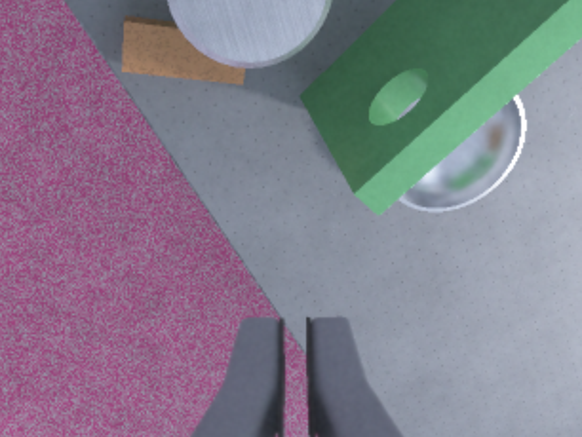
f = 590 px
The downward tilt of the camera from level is 56 deg.
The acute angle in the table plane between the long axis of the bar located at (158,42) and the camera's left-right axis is 10 deg.
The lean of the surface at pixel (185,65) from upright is 90 deg.
